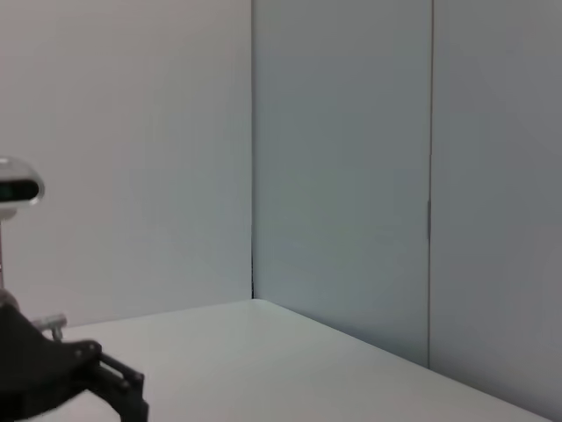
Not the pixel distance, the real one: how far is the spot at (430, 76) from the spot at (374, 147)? 4.8 inches
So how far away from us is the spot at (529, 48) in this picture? 21.2 inches
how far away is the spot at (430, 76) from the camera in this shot 25.2 inches
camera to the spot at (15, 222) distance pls 29.5 inches
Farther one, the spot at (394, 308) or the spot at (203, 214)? the spot at (203, 214)
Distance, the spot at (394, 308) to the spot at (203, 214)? 14.6 inches
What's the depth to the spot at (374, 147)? 28.3 inches
